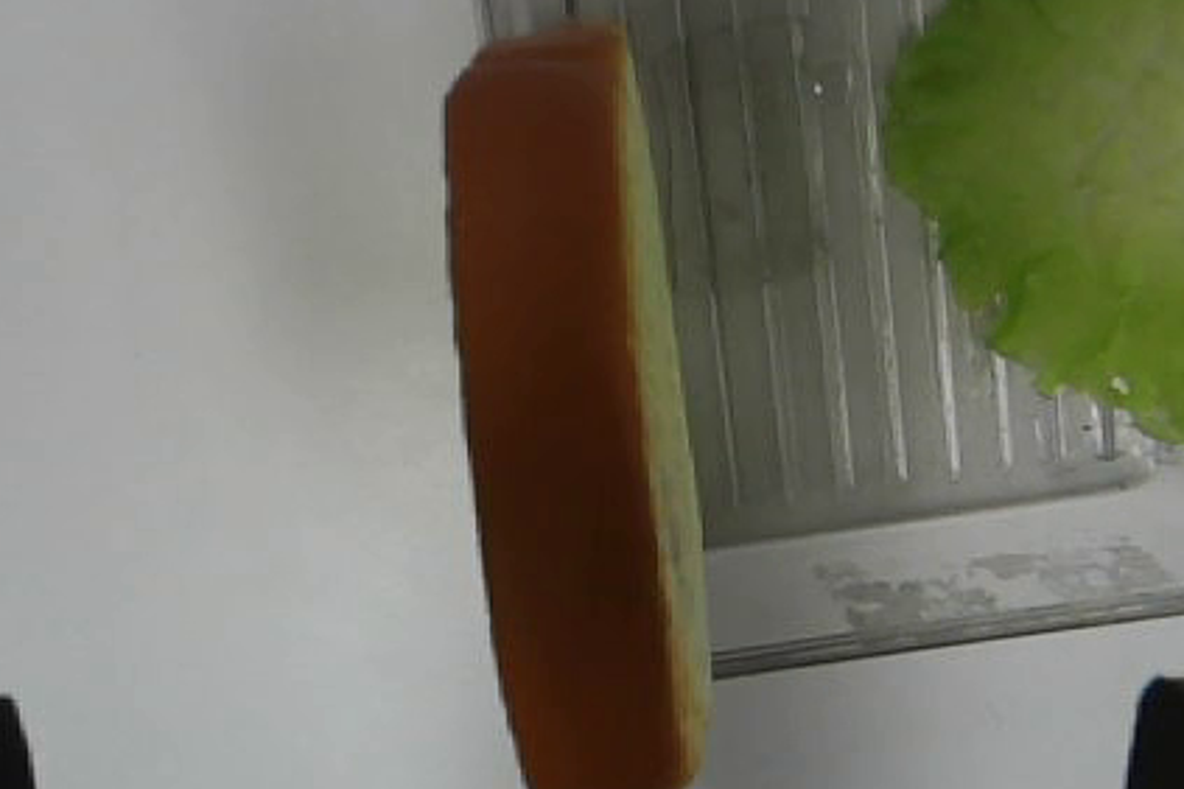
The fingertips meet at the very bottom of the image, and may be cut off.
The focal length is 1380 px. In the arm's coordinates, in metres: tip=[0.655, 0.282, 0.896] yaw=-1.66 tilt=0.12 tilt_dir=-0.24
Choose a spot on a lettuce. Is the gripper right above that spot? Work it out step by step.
Lettuce: pixel (1182, 132)
Going straight down, the gripper lands at: (548, 381)
Error right in the image ≈ 0.114 m
Error up in the image ≈ 0.051 m
Image right, in the arm's axes = (cos(yaw), sin(yaw)) = (cos(-1.66), sin(-1.66)) = (-0.089, -0.996)
Image up, in the arm's axes = (-sin(yaw), cos(yaw)) = (0.996, -0.089)
Move = error right × image right + error up × image up = 0.114 × (-0.089, -0.996) + 0.051 × (0.996, -0.089) = (0.041, -0.118) m
Target = tip + move = (0.655, 0.282) + (0.041, -0.118) = (0.696, 0.164) m
Distance to move = √(0.041² + (-0.118)²) = 0.125 m
Lined up (within 0.02 m)? 0.125 ≥ 0.02, so no
